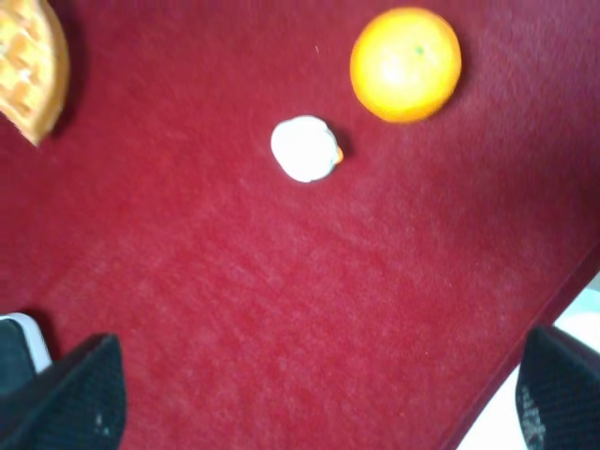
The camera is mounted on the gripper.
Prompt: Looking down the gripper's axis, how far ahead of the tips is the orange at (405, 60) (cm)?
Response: 28.1 centimeters

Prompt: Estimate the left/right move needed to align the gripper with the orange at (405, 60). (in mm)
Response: 63 millimeters to the right

